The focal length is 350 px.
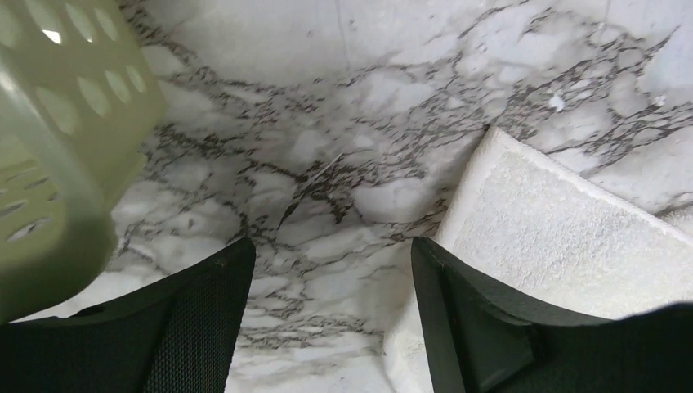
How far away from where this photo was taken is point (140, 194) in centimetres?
14.0

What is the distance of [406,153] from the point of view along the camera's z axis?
0.15 metres

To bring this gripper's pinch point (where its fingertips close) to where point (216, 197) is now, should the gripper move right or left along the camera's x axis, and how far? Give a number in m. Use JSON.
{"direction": "left", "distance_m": 0.048}

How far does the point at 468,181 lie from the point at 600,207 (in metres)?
0.08

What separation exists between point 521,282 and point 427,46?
131 millimetres

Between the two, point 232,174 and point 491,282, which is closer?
point 491,282

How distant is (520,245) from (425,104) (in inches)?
3.57

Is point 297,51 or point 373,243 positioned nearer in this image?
point 297,51

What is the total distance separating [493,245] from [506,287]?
0.301ft

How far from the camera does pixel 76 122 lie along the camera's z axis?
77mm

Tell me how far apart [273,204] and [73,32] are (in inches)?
3.41

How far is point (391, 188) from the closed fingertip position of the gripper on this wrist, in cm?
3.7

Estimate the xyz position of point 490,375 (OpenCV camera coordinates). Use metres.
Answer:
(0.028, 0.035, 0.070)

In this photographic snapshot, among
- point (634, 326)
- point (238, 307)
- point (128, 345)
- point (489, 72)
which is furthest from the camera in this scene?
point (489, 72)

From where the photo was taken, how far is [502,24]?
137mm

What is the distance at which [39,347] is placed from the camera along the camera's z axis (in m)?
0.05

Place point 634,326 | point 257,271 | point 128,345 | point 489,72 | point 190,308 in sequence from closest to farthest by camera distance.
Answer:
point 634,326 → point 128,345 → point 190,308 → point 489,72 → point 257,271

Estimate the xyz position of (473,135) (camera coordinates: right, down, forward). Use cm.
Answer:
(5.5, -2.9, 15.6)

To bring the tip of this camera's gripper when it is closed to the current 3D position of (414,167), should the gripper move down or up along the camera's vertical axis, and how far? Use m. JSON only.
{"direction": "up", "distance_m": 0.033}

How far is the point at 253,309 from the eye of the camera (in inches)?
6.91

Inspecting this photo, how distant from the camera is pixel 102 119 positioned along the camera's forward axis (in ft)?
0.29

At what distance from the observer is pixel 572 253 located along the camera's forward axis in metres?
0.19

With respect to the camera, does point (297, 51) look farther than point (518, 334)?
Yes

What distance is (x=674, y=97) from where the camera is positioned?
6.56 inches

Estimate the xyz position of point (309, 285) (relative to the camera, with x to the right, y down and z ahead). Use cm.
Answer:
(-2.0, 4.2, 17.5)

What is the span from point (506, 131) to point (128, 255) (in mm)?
174

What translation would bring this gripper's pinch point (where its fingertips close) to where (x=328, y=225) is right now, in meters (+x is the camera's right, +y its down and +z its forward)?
(-0.002, -0.007, 0.013)
